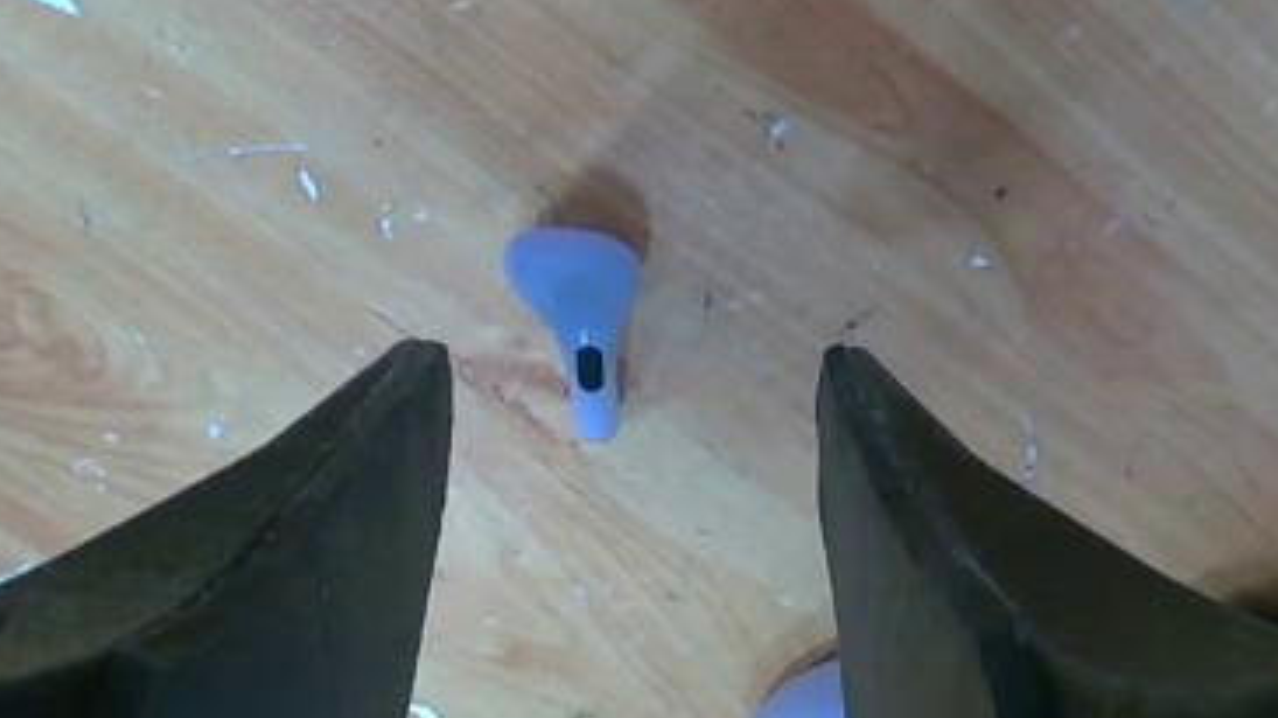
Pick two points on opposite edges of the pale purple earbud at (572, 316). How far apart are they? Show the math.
True size ~ 2.1 cm
Edges: (572, 229), (572, 401)
Apparent size = 401 - 229 = 172 px
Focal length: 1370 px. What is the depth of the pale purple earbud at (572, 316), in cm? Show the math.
Distance from the camera = focal length * true size / apparent size = 1370 * 2.1 / 172 = 16.7 cm
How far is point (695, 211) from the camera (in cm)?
16.5
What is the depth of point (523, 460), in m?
0.188
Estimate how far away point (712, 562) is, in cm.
19.4
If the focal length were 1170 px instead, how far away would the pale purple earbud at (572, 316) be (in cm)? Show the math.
Distance from the camera = focal length * true size / apparent size = 1170 * 2.1 / 172 = 14.3 cm
